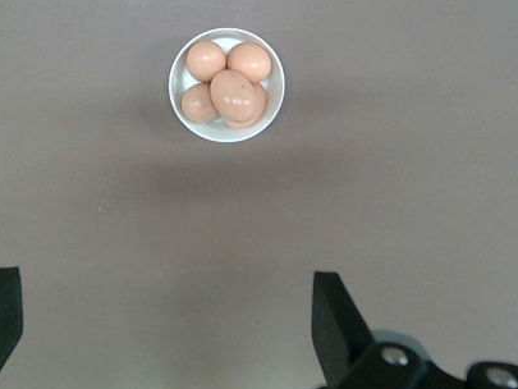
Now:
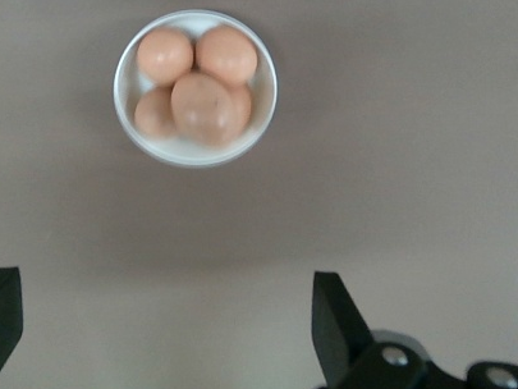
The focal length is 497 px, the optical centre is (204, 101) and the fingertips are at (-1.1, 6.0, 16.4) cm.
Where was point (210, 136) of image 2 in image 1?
[238, 114]
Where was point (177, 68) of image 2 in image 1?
[214, 67]
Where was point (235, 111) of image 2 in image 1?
[256, 98]
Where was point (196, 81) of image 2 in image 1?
[229, 73]
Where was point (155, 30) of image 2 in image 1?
[200, 40]
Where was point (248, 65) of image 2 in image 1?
[265, 67]
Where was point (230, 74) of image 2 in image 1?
[253, 73]
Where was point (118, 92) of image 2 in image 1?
[171, 85]
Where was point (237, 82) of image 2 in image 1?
[257, 79]
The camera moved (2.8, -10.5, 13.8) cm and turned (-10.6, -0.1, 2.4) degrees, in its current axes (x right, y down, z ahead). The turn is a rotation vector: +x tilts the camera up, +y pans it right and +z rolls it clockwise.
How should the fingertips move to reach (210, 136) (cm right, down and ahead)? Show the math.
In image 1: (238, 114)
Lens distortion: small
With the camera's turn undone = (238, 114) rotated by (10.6, 0.1, -2.4) degrees = (238, 20)
Disparity in y = 20 − 136 = -116 px
Pixels from centre = 20 − 101 = -81 px
Depth = (focal length × move down − pixels from centre × move ahead) / disparity = (497 × (-10.5) − (-81) × 13.8) / (-116) = (-5218.5 − (-1117.8)) / (-116) = -4100.7 / (-116) = 35.4 cm
Right of the camera = (x − centre x) × depth / focal length = (210 − 204) × 35.4 / 497 = 0.4 cm
Down from the camera = (y − centre y) × depth / focal length = (136 − 101) × 35.4 / 497 = 2.5 cm
From the fingertips = (right, down, depth) − fingertips = (0.4, 2.5, 35.4) − (-1.1, 6.0, 16.4) = (1.5, -3.5, 19.0) cm
Between the fingers? no
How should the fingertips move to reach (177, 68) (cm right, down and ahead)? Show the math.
In image 1: (214, 67)
Lens distortion: small
With the camera's turn undone = (214, 67) rotated by (10.6, 0.1, -2.4) degrees = (212, -28)
Disparity in y = -28 − 68 = -96 px
Pixels from centre = -28 − 101 = -129 px
Depth = (focal length × move down − pixels from centre × move ahead) / disparity = (497 × (-10.5) − (-129) × 13.8) / (-96) = (-5218.5 − (-1780.2)) / (-96) = -3438.3 / (-96) = 35.8 cm
Right of the camera = (x − centre x) × depth / focal length = (177 − 204) × 35.8 / 497 = -1.9 cm
Down from the camera = (y − centre y) × depth / focal length = (68 − 101) × 35.8 / 497 = -2.4 cm
From the fingertips = (right, down, depth) − fingertips = (-1.9, -2.4, 35.8) − (-1.1, 6.0, 16.4) = (-0.8, -8.4, 19.4) cm
Between the fingers? no
